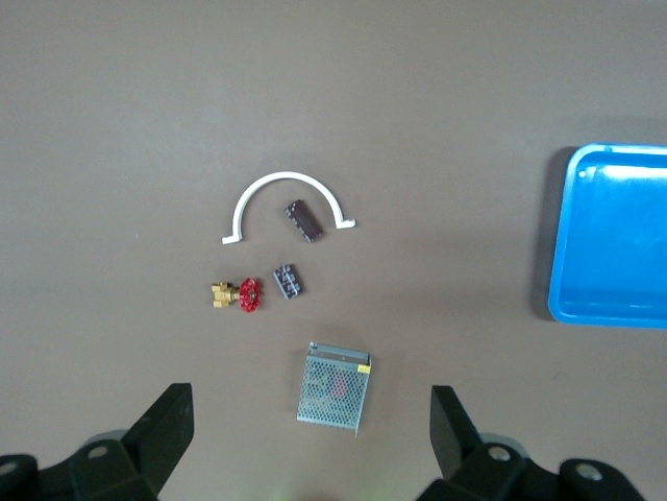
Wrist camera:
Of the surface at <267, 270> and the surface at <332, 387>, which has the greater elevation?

the surface at <332, 387>

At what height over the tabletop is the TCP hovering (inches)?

approx. 18.3 inches

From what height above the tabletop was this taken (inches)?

approx. 24.3 inches

